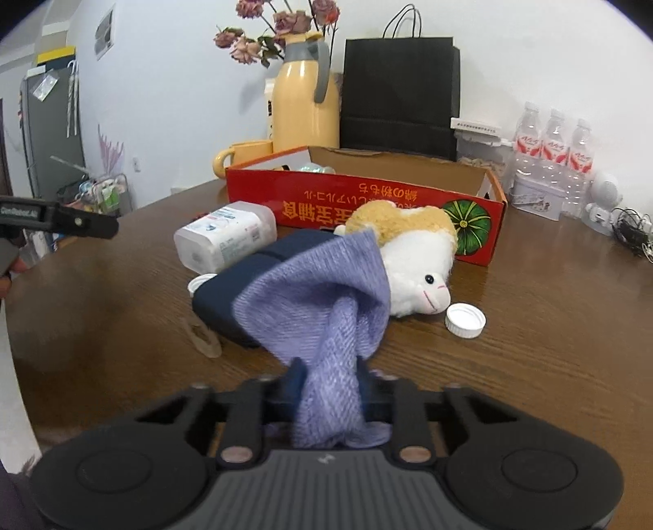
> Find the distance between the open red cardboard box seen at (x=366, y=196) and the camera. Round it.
30 cm
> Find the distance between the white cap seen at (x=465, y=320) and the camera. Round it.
20 cm
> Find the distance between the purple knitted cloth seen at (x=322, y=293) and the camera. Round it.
15 cm
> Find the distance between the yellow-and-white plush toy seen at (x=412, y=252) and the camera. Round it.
21 cm
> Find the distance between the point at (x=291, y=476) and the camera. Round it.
5 cm
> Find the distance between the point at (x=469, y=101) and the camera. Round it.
54 cm
